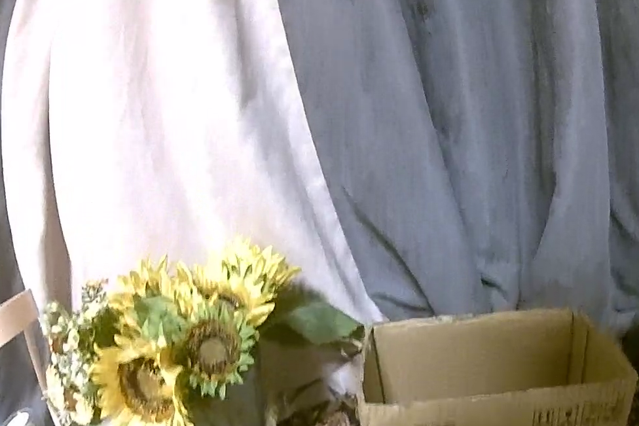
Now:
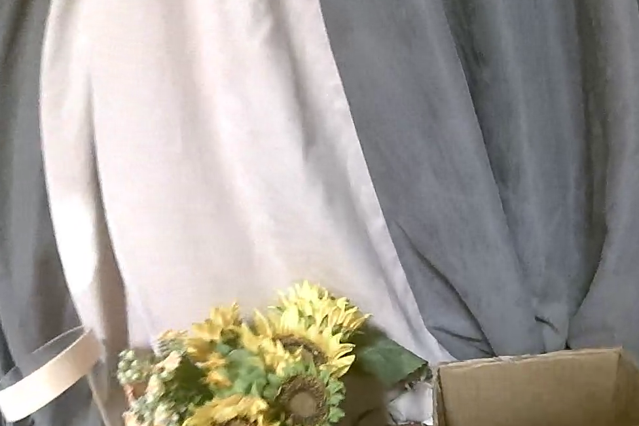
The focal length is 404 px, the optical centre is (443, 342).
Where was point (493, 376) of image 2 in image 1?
[431, 335]
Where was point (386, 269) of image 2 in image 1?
[325, 231]
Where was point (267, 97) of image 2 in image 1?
[210, 52]
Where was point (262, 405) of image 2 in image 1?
[163, 344]
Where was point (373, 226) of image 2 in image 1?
[312, 185]
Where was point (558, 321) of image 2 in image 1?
[506, 283]
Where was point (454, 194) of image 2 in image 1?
[390, 141]
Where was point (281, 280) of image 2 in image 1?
[216, 237]
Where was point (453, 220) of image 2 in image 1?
[390, 170]
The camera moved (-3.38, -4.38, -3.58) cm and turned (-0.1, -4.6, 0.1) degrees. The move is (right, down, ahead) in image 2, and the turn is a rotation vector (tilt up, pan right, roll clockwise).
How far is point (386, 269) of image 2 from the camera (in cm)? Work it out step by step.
Match in image 1: (325, 231)
Lens distortion: too large to triangulate
Depth ~ 50.4 cm
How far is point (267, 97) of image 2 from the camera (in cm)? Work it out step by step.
Match in image 1: (210, 52)
Lens distortion: too large to triangulate
Depth ~ 33.9 cm
